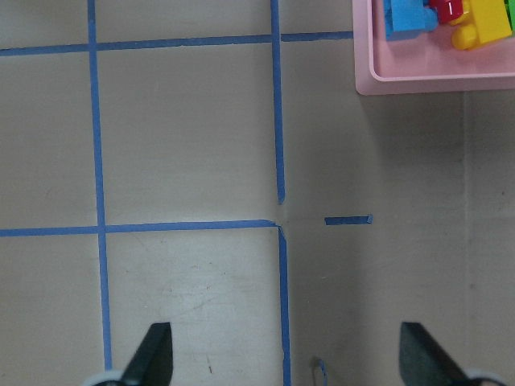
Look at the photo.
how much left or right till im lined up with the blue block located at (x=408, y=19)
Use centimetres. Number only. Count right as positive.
+16.1
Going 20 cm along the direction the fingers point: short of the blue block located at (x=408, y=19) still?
yes
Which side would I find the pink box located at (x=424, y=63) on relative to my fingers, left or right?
right
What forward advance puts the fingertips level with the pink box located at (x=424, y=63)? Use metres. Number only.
0.340
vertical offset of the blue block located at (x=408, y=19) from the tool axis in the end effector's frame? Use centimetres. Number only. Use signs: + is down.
-23.1
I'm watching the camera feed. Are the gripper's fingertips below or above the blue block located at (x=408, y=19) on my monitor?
below
